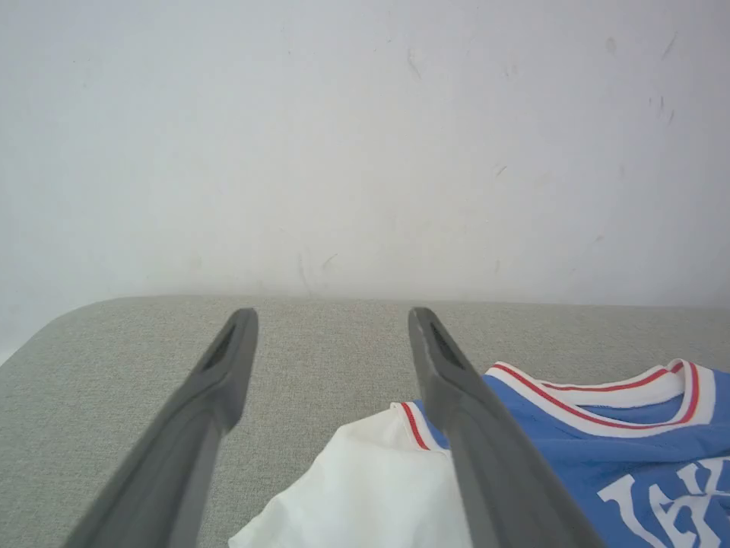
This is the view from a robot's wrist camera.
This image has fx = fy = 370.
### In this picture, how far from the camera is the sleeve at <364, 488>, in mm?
Estimated at 210 mm.

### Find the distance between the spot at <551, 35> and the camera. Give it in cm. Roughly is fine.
The spot at <551, 35> sits about 37 cm away.

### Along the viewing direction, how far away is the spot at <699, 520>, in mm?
That's 199 mm.

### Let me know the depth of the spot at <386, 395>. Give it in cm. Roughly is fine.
28 cm from the camera.

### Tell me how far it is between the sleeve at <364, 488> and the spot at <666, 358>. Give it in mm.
Approximately 312 mm.

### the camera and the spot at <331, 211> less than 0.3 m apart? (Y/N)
N

